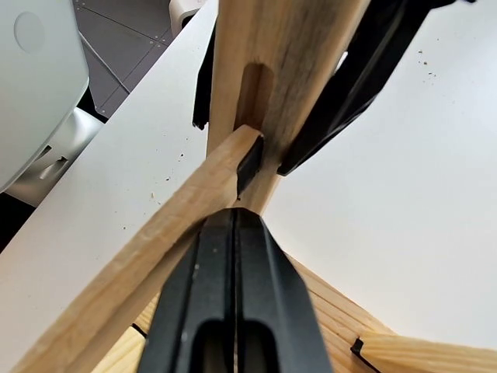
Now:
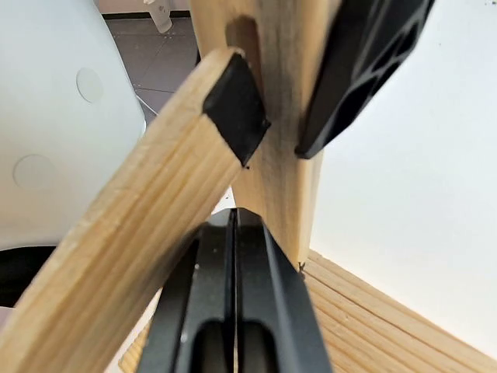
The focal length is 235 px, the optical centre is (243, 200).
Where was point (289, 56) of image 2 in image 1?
moved
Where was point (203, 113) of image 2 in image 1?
moved
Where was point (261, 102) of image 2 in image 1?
moved
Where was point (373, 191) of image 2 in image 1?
[294, 200]
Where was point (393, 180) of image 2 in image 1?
[311, 194]
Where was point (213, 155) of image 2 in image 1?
moved
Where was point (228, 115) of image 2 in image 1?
moved
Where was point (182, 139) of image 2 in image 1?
moved
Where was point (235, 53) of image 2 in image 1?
moved
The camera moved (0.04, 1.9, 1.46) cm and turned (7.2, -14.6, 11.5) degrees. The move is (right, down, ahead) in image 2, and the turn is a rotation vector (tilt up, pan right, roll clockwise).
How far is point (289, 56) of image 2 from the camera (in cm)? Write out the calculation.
In image 1: it moved, so can't triangulate
Depth by eye ≈ 6.2 cm
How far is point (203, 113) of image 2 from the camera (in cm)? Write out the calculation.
In image 1: it moved, so can't triangulate
Depth by eye ≈ 6.3 cm
